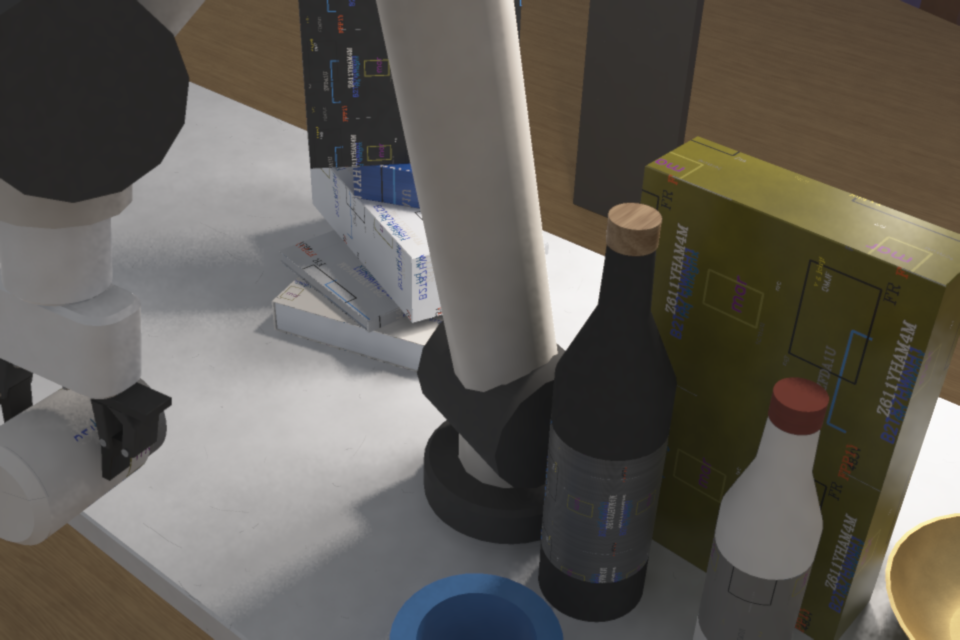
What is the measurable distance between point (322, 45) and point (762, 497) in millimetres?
523

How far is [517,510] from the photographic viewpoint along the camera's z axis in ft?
2.671

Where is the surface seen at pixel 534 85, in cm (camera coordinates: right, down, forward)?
(16.8, -72.4, 346.7)

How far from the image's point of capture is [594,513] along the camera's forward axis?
2.354ft

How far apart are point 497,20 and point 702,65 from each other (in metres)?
3.176

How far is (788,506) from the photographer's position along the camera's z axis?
0.640 m

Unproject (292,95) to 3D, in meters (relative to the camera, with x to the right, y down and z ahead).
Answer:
(-0.561, -0.672, 3.361)

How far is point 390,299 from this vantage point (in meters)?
1.012

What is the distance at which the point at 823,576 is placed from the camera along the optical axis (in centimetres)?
73.8

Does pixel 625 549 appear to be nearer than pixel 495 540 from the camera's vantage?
Yes

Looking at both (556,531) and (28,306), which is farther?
(556,531)

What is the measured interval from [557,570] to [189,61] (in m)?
3.111

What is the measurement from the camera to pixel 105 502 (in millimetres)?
858

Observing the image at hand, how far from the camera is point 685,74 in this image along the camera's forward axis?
248.1 centimetres

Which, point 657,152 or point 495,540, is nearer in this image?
point 495,540

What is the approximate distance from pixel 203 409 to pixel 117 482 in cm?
30.9

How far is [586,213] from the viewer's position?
282.8 centimetres
